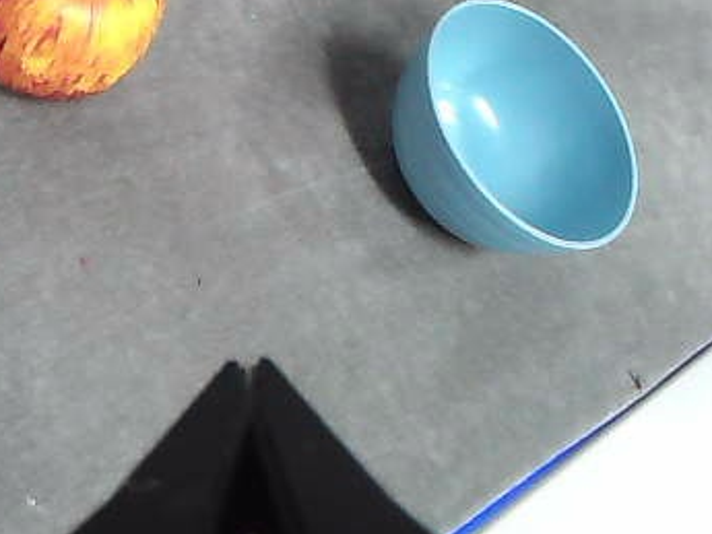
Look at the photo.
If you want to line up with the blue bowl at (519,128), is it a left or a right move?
right
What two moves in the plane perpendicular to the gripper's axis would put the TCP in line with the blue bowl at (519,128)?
right by 5.3 in, then down by 3.2 in
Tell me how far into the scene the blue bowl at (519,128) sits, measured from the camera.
18.6 in
